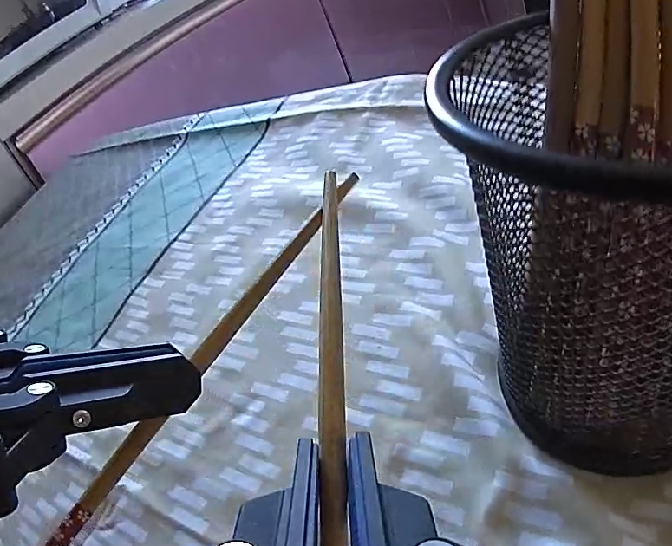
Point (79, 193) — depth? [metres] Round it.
I'd say 0.41 m.
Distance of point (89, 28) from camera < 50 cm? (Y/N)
N.
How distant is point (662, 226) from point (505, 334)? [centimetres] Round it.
Somewhere around 6 cm.
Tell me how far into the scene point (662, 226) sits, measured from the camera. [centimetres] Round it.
Around 7 cm.
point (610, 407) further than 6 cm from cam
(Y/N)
Y.
